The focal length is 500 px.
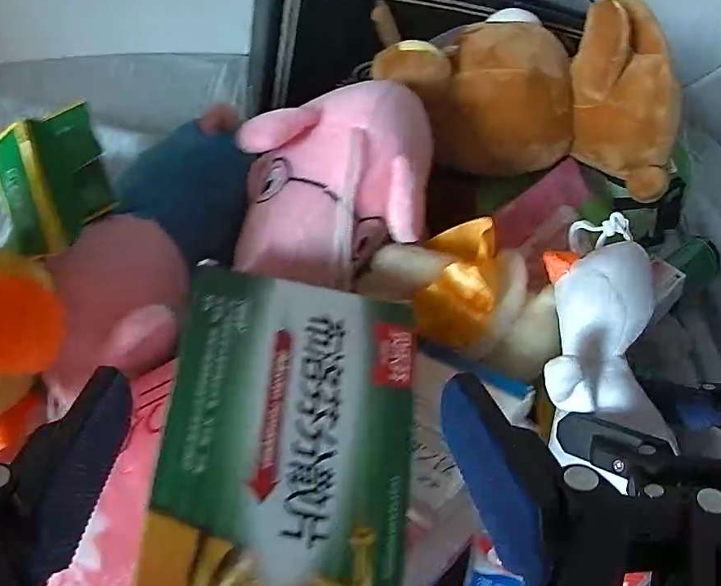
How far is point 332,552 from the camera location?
0.493 ft

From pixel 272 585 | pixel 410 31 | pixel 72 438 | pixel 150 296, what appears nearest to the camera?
pixel 72 438

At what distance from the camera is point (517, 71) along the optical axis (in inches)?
10.25

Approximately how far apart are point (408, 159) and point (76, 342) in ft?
0.553

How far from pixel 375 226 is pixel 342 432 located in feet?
0.325

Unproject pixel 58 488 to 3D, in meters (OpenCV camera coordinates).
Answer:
(-0.048, 0.034, 0.068)

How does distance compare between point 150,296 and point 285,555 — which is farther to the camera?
point 150,296

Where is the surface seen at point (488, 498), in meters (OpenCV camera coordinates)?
(0.026, 0.040, 0.090)

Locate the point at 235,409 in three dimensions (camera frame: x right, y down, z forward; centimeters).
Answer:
(-4.2, 4.1, 16.8)

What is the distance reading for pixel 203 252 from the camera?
0.235 metres

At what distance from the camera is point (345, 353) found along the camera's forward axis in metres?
0.189

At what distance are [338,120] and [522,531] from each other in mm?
207

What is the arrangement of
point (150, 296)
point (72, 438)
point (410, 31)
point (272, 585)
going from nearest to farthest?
point (72, 438) → point (272, 585) → point (150, 296) → point (410, 31)

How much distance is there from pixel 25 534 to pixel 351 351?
14.0 cm

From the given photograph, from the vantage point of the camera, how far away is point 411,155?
0.232m

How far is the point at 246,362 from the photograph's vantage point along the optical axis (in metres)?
0.177

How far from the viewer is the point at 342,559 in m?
0.149

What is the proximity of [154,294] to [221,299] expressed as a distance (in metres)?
0.040

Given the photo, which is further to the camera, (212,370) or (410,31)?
(410,31)

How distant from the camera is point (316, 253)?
22.3 centimetres

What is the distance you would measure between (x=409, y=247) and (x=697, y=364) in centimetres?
31.6

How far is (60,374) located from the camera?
0.176 metres
